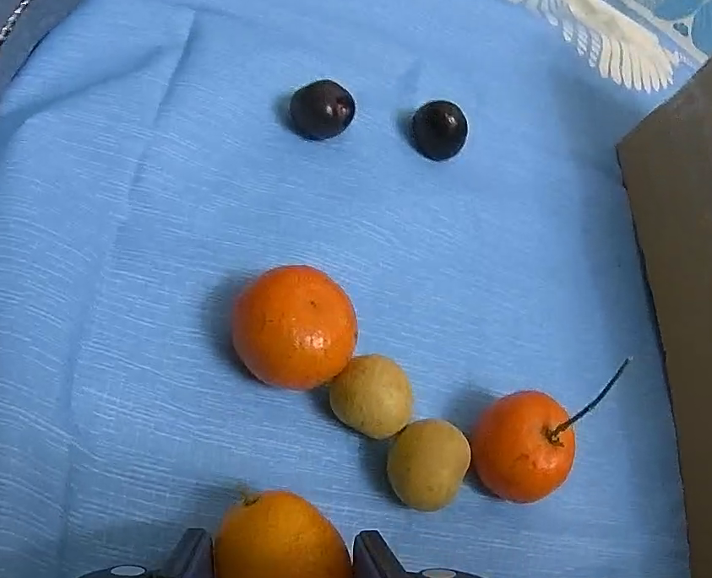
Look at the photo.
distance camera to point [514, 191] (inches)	12.2
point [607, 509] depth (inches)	9.4
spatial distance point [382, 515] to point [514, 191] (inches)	7.2
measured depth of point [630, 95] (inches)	16.9
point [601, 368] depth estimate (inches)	10.9
